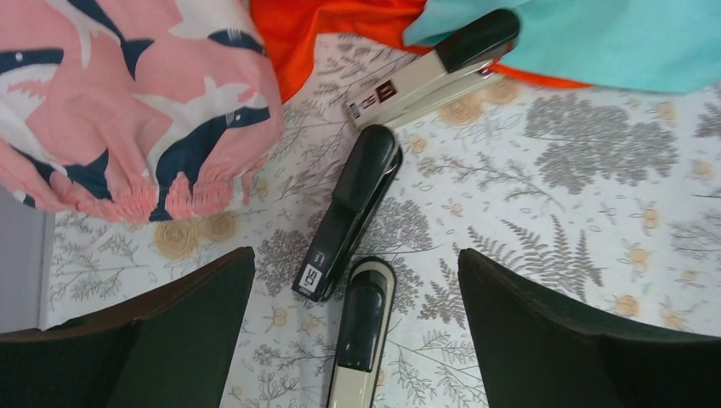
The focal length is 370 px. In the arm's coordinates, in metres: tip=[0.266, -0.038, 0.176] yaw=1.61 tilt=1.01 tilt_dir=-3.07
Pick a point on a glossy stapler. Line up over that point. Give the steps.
Glossy stapler: pixel (449, 72)
Spot straight below the gripper: (371, 255)
Error right in the picture: about 0.061 m
Error up in the picture: about 0.136 m
Picture right, in the arm's axes = (cos(yaw), sin(yaw)) = (cos(1.61), sin(1.61)) = (-0.039, 0.999)
Picture up, in the arm's axes = (-sin(yaw), cos(yaw)) = (-0.999, -0.039)
Move = error right * picture right + error up * picture up = 0.061 * (-0.039, 0.999) + 0.136 * (-0.999, -0.039) = (-0.138, 0.056) m
Goal = tip + move = (0.266, -0.038) + (-0.138, 0.056) = (0.128, 0.018) m
Length of the move = sqrt((-0.138)^2 + 0.056^2) = 0.149 m
Lined up before the move (within 0.02 m)? 0.149 >= 0.02, so no
